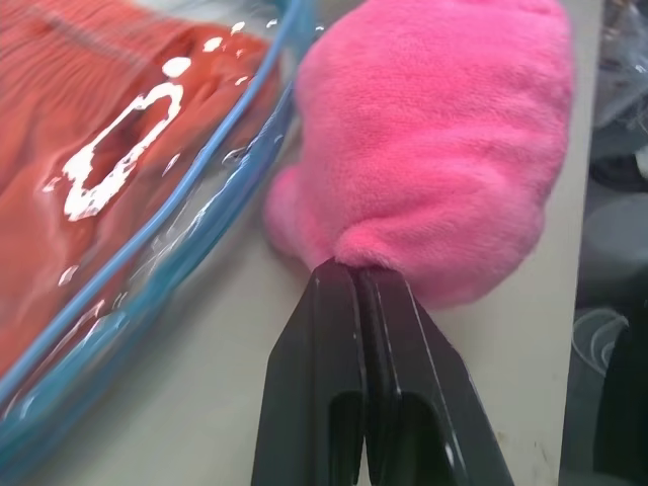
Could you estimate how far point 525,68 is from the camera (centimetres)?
9.2
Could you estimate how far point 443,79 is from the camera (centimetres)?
9.4
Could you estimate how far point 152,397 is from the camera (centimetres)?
12.3
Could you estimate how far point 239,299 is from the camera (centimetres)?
14.1
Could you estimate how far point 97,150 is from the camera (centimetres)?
14.1
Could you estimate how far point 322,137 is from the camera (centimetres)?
10.0
